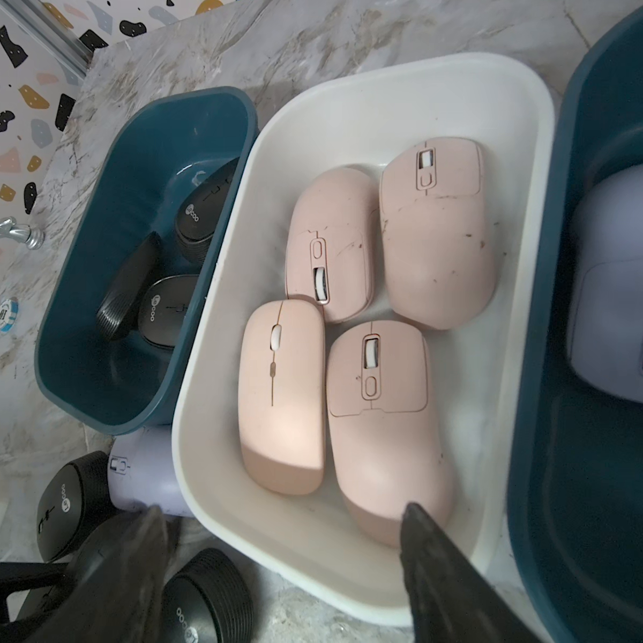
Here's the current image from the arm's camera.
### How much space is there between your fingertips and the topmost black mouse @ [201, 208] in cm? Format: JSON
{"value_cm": 24.9}

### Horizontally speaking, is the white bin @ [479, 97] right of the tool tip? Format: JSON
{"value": true}

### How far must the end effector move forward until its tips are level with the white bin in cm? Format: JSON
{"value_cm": 15.4}

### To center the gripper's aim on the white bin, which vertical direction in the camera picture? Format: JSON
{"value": "up"}

